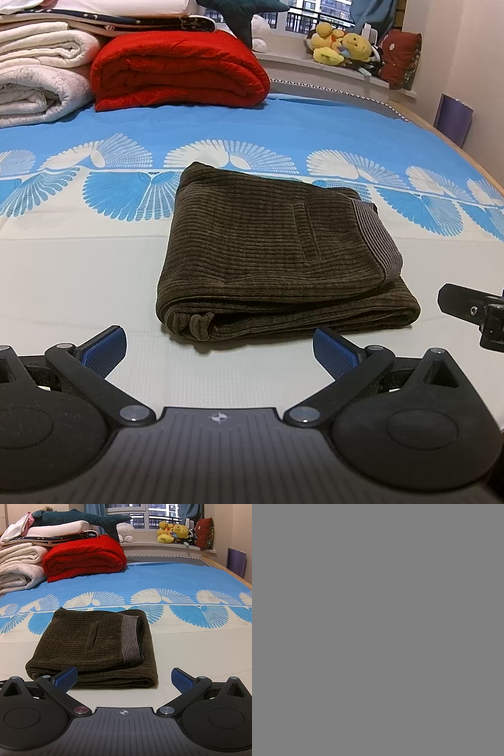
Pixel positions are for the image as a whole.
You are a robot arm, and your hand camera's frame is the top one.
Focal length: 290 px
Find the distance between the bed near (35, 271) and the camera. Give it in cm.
31.2
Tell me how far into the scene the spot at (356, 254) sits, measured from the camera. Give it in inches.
13.1
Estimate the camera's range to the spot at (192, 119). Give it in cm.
73.5
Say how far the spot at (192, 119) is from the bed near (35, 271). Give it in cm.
59.4
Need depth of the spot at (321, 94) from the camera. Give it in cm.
115.9
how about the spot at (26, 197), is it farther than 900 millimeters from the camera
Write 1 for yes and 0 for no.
0
